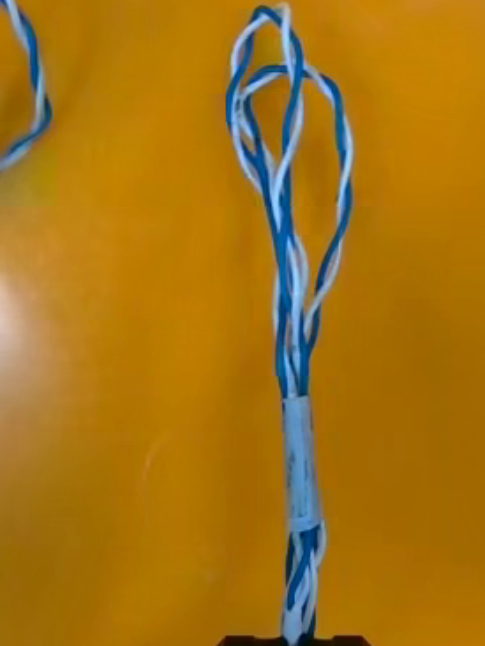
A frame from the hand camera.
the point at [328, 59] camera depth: 0.11 metres
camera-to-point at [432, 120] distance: 0.11 metres
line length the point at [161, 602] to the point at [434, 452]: 0.06 metres
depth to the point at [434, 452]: 0.13 metres
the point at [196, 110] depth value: 0.12 metres
